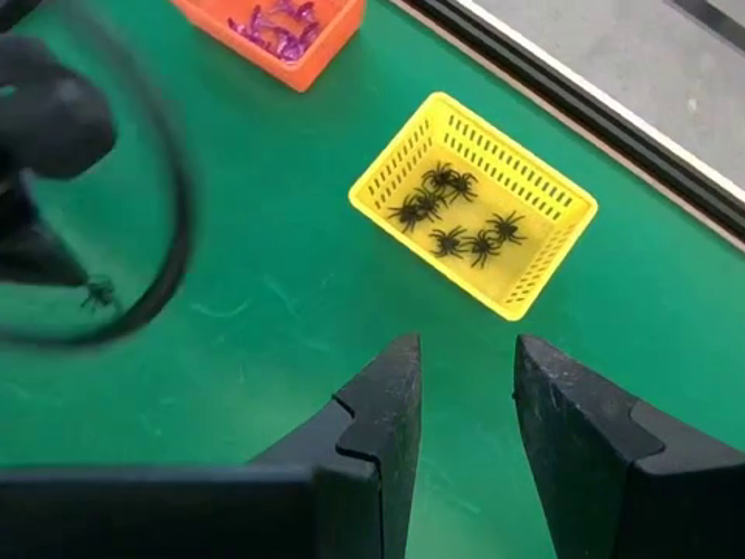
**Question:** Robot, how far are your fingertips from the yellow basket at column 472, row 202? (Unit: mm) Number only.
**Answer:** 326

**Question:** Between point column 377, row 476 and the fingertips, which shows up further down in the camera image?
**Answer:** point column 377, row 476

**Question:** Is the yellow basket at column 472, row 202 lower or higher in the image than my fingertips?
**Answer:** higher

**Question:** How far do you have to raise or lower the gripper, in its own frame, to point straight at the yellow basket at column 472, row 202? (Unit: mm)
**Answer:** down: 35

